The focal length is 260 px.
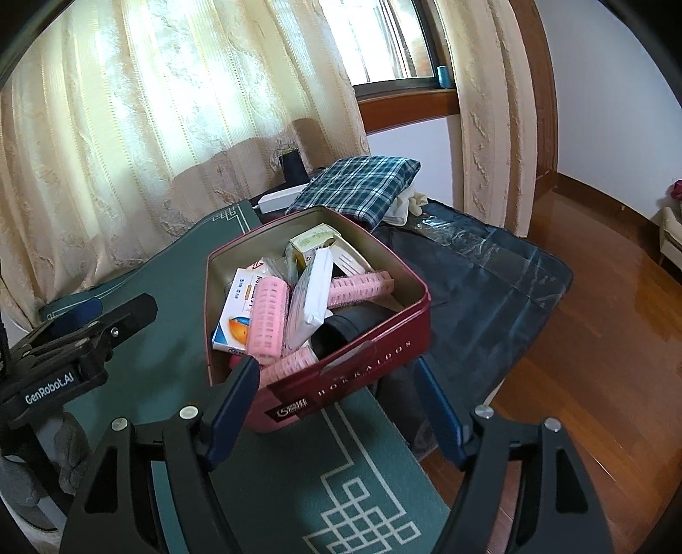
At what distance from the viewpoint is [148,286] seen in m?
0.473

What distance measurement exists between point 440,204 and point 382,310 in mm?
250

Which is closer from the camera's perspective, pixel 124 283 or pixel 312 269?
pixel 312 269

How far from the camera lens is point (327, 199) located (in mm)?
382

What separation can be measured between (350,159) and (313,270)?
0.326 m

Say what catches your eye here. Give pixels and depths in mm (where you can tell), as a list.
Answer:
- wooden floor (597,341)
- tin (341,379): 182 mm
- dark cover (490,273): 253 mm

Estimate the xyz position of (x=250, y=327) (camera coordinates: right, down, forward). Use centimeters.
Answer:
(-6.8, 2.9, 20.0)

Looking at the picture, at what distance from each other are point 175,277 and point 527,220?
5.379ft

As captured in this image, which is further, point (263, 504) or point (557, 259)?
point (557, 259)

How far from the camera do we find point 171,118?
43.8 cm

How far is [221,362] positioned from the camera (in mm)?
206

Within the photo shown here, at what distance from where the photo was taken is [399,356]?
200 millimetres

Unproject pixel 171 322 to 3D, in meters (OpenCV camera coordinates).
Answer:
(-0.255, 0.049, 0.348)

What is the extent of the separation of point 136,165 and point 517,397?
1251 millimetres

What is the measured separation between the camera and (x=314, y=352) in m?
0.193

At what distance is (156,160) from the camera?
18.08 inches

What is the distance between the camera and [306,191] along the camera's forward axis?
1.438 ft

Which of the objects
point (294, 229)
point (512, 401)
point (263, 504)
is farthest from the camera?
point (512, 401)
